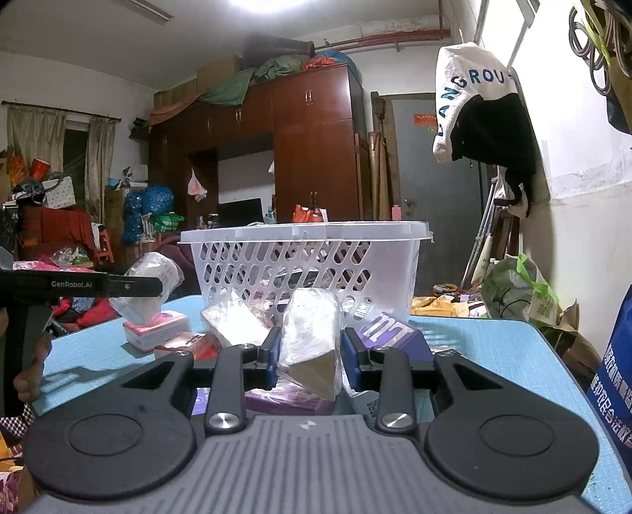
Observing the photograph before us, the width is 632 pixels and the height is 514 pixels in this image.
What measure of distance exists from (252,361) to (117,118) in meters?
4.487

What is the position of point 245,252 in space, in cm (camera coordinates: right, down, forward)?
(-7.0, -1.1, 29.8)

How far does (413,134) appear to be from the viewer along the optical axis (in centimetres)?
248.0

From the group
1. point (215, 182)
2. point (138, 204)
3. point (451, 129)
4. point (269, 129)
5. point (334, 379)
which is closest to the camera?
point (334, 379)

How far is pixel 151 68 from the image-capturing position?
9.581 ft

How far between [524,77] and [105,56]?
169.22 inches

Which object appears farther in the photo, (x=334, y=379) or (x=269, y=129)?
(x=269, y=129)

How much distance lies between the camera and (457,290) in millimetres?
1608

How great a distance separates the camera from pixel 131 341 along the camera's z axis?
29.4cm

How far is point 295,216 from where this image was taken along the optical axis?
2631 millimetres

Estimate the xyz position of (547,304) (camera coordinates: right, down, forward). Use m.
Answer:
(0.696, 0.125, 0.666)

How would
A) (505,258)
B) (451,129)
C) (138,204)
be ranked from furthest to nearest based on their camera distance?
(138,204)
(451,129)
(505,258)

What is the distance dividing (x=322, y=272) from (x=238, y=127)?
2.965m

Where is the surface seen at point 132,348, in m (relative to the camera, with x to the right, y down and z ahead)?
(-0.215, 0.102, 0.292)

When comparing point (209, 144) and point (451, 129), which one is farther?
point (209, 144)

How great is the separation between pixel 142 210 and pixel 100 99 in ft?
6.115

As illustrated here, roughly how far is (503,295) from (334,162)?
1967mm

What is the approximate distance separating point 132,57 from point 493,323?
4360 millimetres

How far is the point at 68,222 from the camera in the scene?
7.468ft

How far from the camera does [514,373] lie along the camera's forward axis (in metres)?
0.210

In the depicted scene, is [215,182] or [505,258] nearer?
[505,258]

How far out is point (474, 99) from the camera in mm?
968

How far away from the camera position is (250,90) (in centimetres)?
264.3
